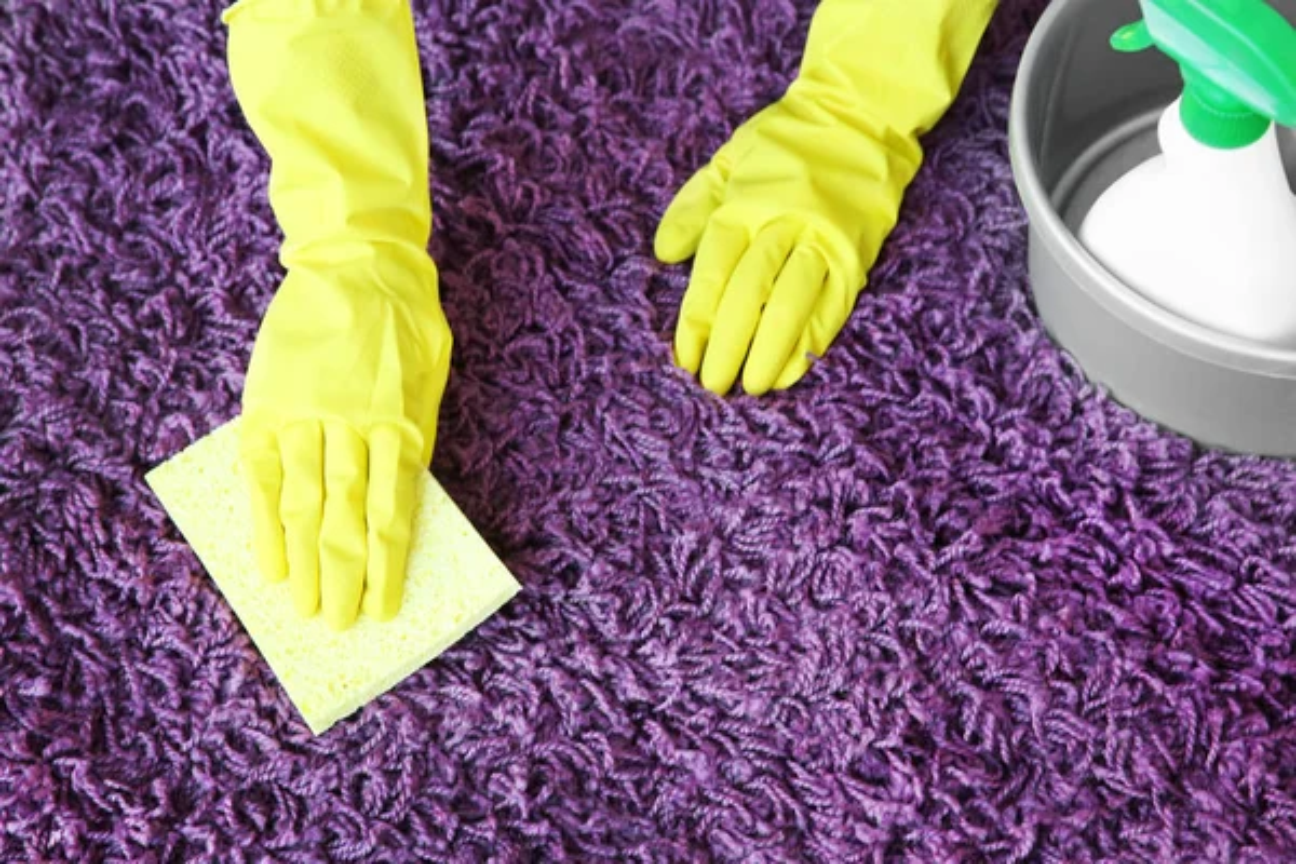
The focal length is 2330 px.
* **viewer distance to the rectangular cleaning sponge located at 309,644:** 1.029 meters.
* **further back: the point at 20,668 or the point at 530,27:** The point at 530,27.
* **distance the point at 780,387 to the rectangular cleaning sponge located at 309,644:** 0.249 meters.
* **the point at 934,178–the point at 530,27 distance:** 0.228 meters.
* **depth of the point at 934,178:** 1.153 meters.
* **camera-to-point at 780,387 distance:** 1.092 meters.
